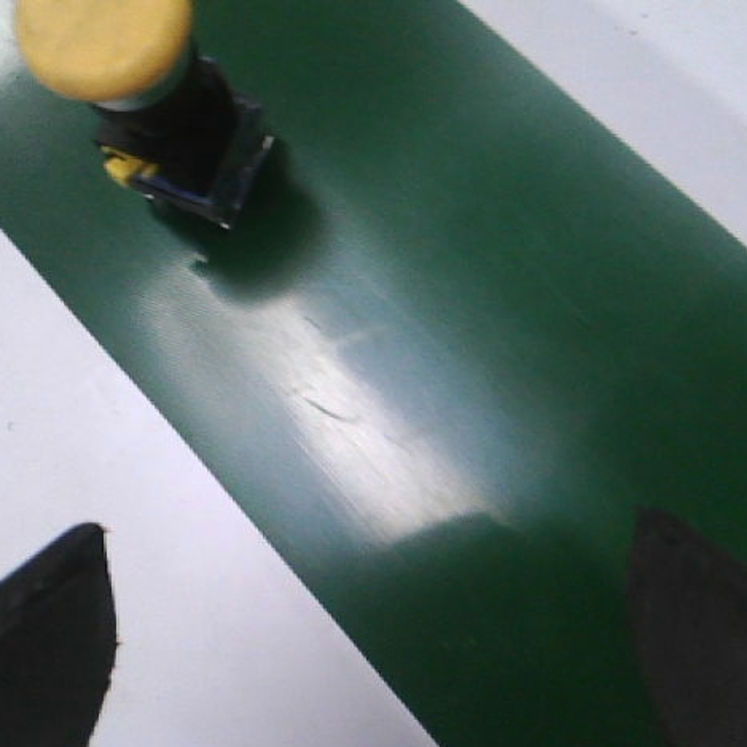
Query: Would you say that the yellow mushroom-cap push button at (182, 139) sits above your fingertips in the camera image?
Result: Yes.
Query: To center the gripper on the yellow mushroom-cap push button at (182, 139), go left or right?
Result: Left, no doubt.
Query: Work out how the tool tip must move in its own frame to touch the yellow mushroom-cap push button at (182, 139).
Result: Go 4.8 cm to the left, 5.5 cm up and 10.1 cm forward.
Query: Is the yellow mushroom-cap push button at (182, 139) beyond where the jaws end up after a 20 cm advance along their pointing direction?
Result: no
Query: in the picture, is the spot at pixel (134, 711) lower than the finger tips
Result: Yes.
